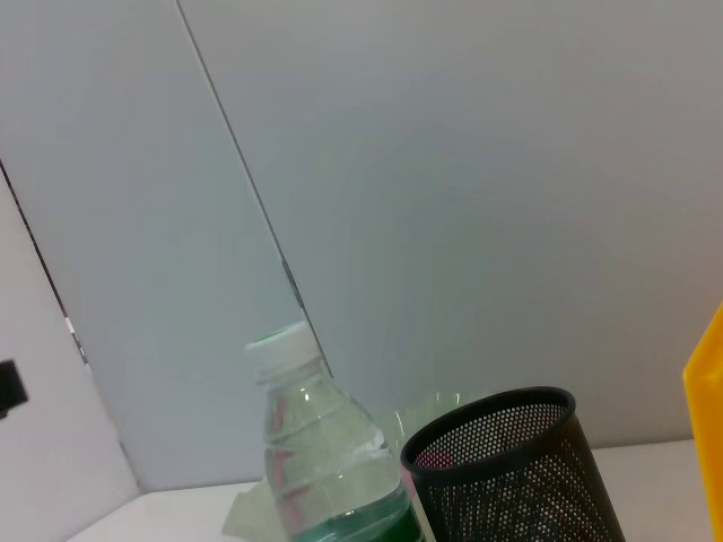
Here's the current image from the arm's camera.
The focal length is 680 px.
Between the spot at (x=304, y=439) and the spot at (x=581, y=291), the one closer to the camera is the spot at (x=304, y=439).
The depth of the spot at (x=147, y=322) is 77 centimetres.
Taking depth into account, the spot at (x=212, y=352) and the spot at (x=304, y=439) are 44 centimetres apart.
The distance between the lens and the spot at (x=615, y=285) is 46 centimetres.
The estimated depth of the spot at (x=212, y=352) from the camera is 72 centimetres.
